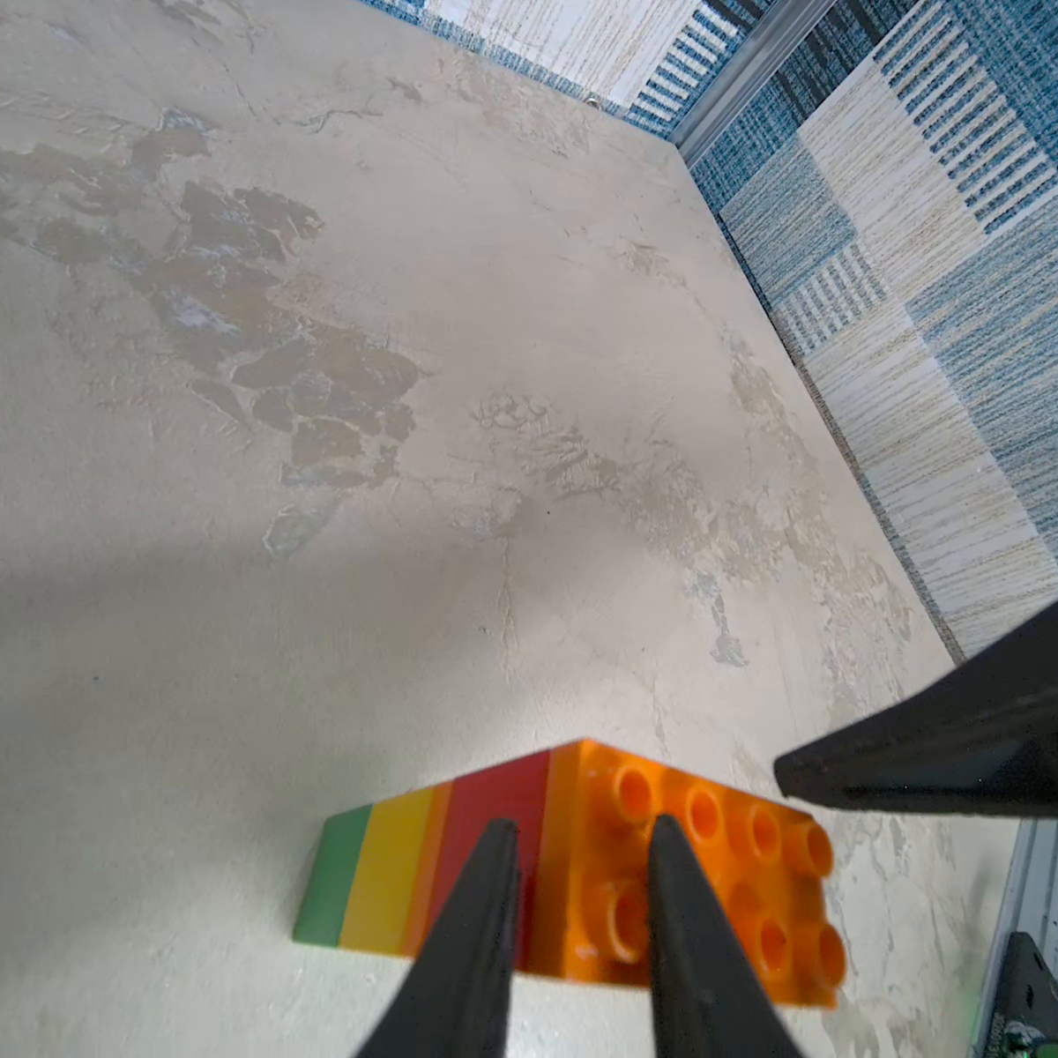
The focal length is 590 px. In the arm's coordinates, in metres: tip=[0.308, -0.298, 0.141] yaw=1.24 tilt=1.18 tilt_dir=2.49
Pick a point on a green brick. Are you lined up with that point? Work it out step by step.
Green brick: at (346, 857)
Spot straight below the gripper: (586, 848)
Offset right in the picture: about -0.007 m
Offset up in the picture: about 0.007 m
Picture right, in the arm's axes = (cos(yaw), sin(yaw)) = (cos(1.24), sin(1.24)) = (0.325, 0.946)
Picture up, in the arm's axes = (-sin(yaw), cos(yaw)) = (-0.946, 0.325)
Move = offset right * picture right + offset up * picture up = -0.007 * (0.325, 0.946) + 0.007 * (-0.946, 0.325) = (-0.009, -0.004) m
Goal = tip + move = (0.308, -0.298) + (-0.009, -0.004) = (0.299, -0.302) m
Length of the move = sqrt((-0.009)^2 + (-0.004)^2) = 0.010 m
Lined up (within 0.02 m)? 0.010 < 0.02, so yes
